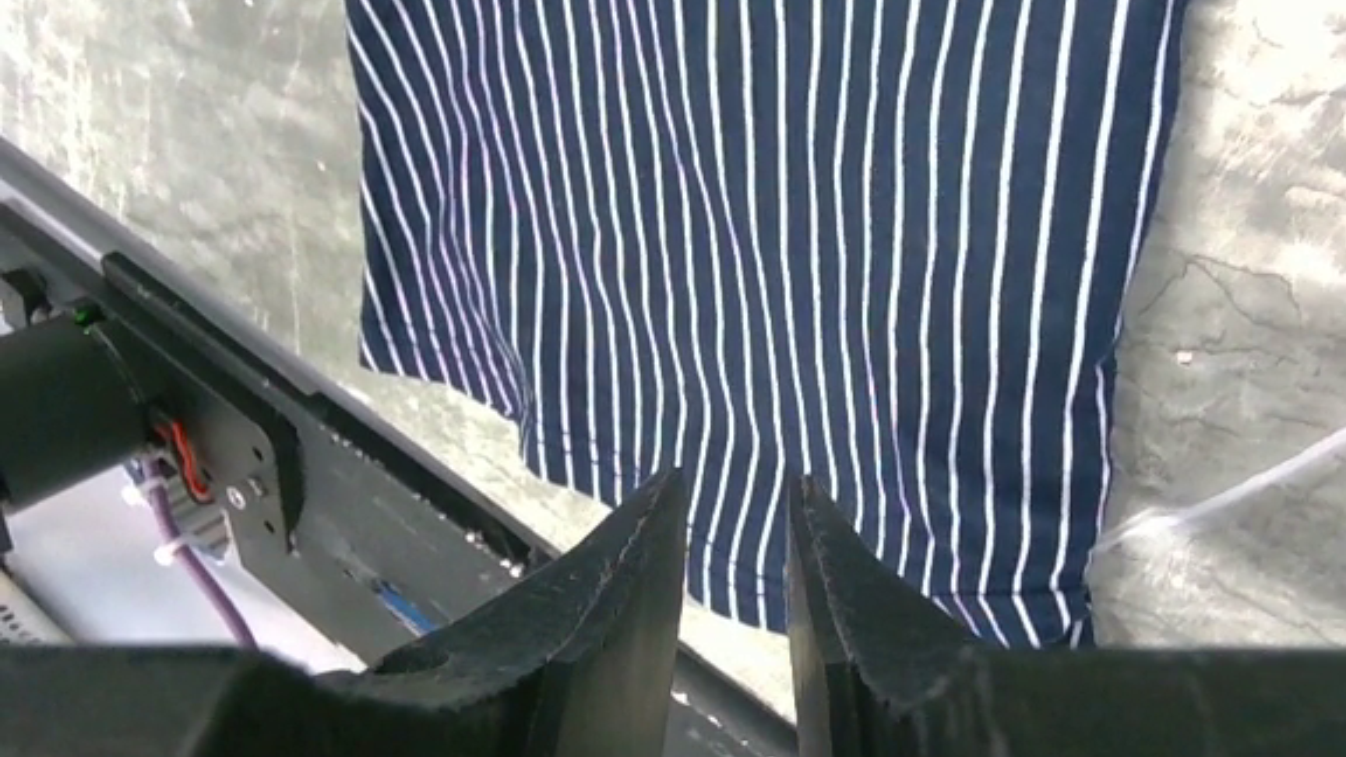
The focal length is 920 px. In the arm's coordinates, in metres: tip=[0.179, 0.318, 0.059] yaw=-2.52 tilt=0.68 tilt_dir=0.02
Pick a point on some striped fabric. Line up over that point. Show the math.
Striped fabric: pixel (765, 127)
Spot straight below the gripper: (863, 385)
Error right in the picture ~ -0.023 m
Error up in the picture ~ 0.047 m
Picture right, in the arm's axes = (cos(yaw), sin(yaw)) = (cos(-2.52), sin(-2.52)) = (-0.813, -0.582)
Picture up, in the arm's axes = (-sin(yaw), cos(yaw)) = (0.582, -0.813)
Move = error right * picture right + error up * picture up = -0.023 * (-0.813, -0.582) + 0.047 * (0.582, -0.813) = (0.046, -0.025) m
New position = tip + move = (0.179, 0.318) + (0.046, -0.025) = (0.225, 0.293) m
Length of the move = sqrt(0.046**2 + (-0.025)**2) = 0.052 m
Lined up already (within 0.02 m)? 0.052 >= 0.02, so no
